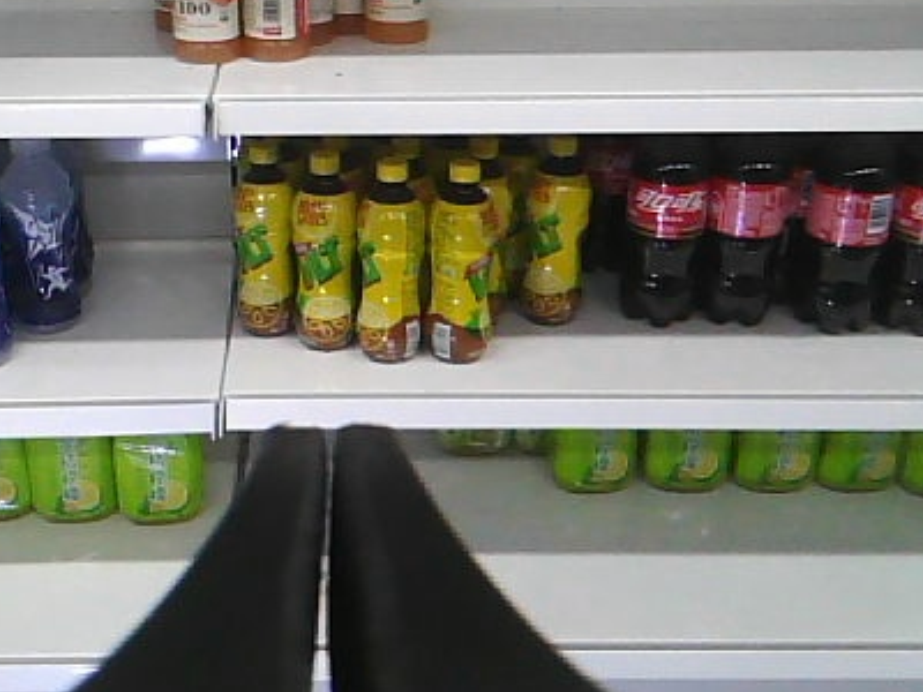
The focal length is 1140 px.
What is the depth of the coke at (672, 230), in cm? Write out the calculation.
True size ≈ 7.1 cm
Edges: (629, 227), (701, 233)
Apparent size = sqrt((701 - 629)^2 + (233 - 227)^2) = 72 px
Distance = focal length * true size / apparent size = 1140 * 7.1 / 72 = 112.4 cm
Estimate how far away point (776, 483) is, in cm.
132.3
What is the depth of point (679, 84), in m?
0.99
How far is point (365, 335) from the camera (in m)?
1.13
